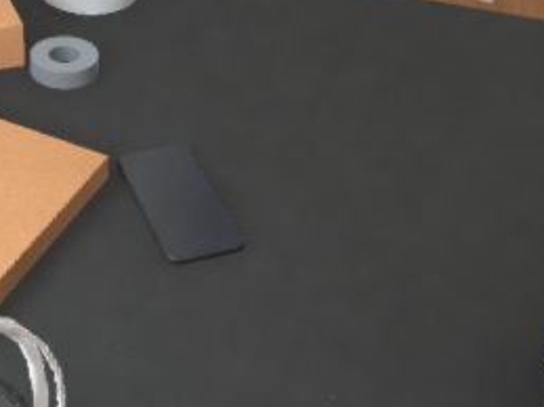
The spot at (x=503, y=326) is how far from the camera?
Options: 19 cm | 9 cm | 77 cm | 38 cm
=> 77 cm
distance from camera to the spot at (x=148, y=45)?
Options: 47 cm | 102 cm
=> 102 cm
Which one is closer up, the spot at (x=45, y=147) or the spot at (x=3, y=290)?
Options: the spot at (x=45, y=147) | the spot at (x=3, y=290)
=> the spot at (x=3, y=290)
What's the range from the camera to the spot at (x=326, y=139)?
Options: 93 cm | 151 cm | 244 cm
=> 93 cm
